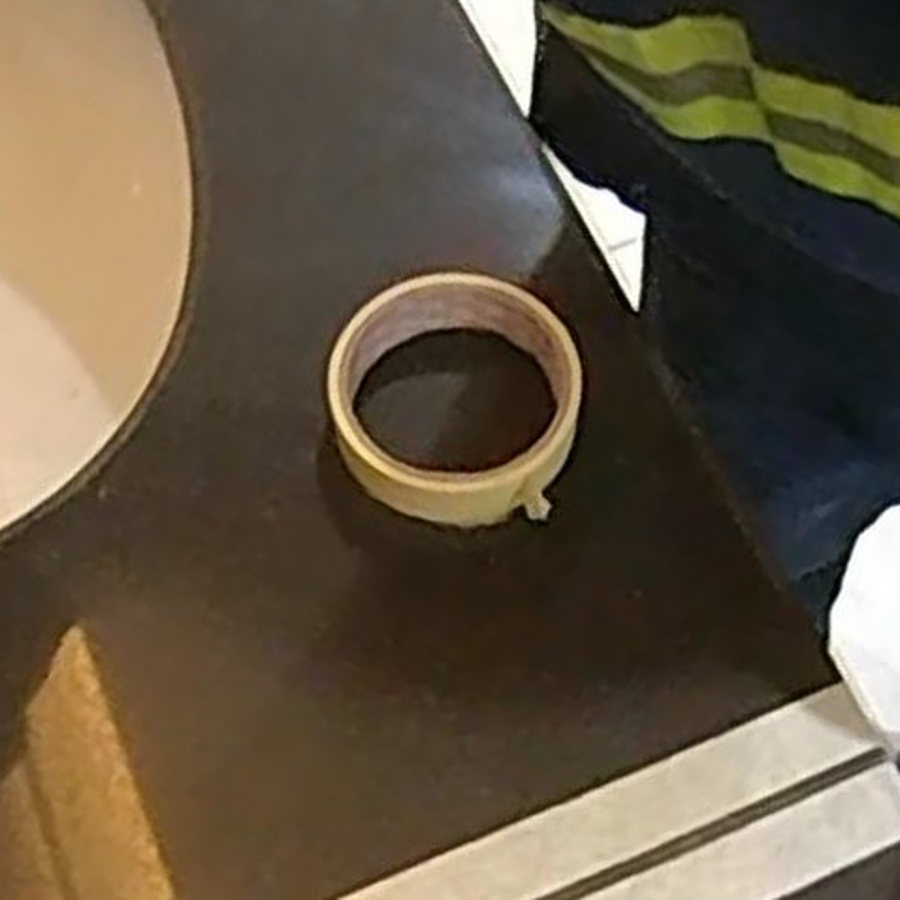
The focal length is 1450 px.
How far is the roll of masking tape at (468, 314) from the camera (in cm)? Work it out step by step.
Opposite edges: (325, 400), (583, 400)
Real size ~ 9.1 cm
Size in pixels = 583 - 325 = 258 px
Distance = focal length * real size / size in pixels = 1450 * 9.1 / 258 = 51.1 cm
